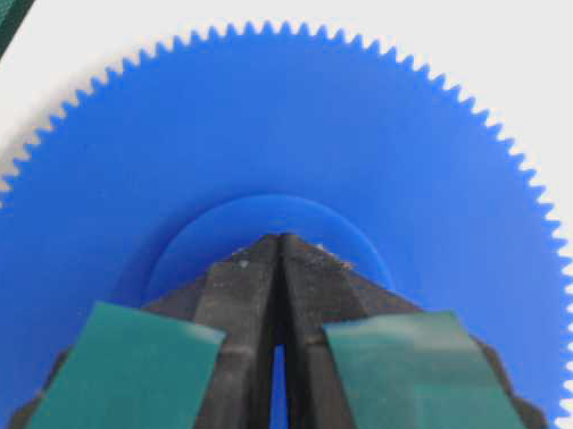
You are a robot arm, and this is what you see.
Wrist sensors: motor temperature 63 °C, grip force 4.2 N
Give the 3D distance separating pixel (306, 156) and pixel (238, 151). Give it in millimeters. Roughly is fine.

14

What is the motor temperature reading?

The motor temperature is 63 °C.

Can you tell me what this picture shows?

A close view of a large blue gear on a pale surface, with the gripper's dark fingers and teal pads in front of it.

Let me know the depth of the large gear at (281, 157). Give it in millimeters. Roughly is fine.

141

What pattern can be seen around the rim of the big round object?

Its rim has a regular row of small pointed teeth.

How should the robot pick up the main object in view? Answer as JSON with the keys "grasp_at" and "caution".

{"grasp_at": "the raised round part in the middle", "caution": "grip gently and avoid scraping the outer edge"}

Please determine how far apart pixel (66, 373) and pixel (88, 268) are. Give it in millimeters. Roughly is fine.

84

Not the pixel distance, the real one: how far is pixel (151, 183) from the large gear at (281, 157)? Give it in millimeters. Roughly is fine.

26

